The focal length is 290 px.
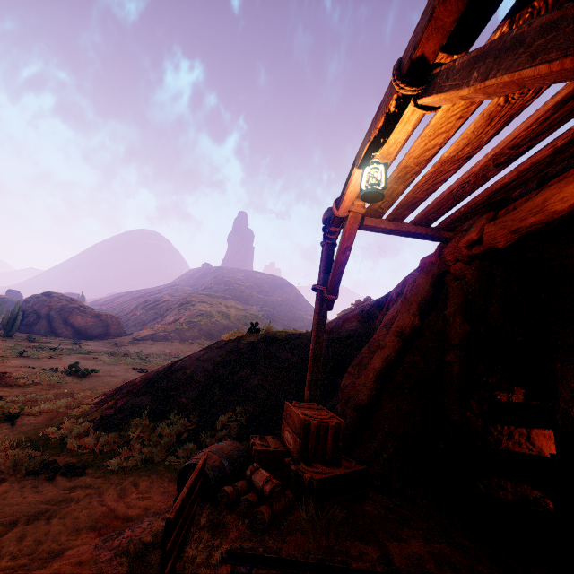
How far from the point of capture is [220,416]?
621 cm

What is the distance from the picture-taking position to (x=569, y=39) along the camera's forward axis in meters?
1.02

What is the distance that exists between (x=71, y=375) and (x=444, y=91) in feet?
51.1

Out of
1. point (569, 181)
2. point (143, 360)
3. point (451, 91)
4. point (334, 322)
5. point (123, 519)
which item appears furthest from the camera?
point (143, 360)

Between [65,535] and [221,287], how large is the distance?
71405 millimetres

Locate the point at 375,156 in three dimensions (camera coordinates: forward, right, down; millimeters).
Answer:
(3076, 947, -1399)

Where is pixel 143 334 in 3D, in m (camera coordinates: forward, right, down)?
(34.69, -17.29, 5.80)

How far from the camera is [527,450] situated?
554 centimetres

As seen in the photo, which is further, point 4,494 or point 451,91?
point 4,494

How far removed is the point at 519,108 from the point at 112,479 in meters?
7.02

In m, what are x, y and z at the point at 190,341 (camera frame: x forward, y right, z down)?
(36.00, -12.09, 6.81)

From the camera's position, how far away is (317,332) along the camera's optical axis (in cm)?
538

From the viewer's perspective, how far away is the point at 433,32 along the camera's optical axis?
1862 millimetres

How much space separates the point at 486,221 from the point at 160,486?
6.46m

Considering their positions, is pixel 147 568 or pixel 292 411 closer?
pixel 147 568

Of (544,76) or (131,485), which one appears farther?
(131,485)

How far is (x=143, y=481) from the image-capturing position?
14.9ft

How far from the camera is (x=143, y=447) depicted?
18.5 ft

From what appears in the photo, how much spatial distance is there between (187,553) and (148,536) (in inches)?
35.7

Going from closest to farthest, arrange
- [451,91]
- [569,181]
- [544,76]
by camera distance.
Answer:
1. [544,76]
2. [451,91]
3. [569,181]

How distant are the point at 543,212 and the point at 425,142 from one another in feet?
5.46

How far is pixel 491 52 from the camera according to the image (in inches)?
57.2

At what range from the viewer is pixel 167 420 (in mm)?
6156
